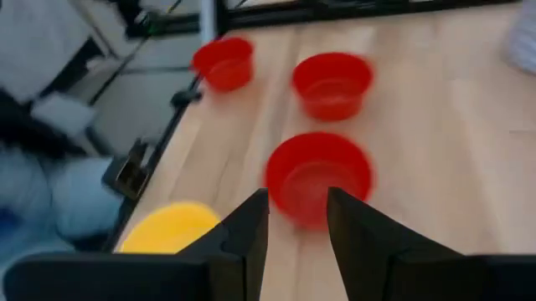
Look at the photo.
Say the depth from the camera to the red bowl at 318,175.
approximately 13.2 in
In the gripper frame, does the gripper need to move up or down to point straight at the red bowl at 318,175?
down
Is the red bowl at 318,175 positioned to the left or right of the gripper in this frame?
right
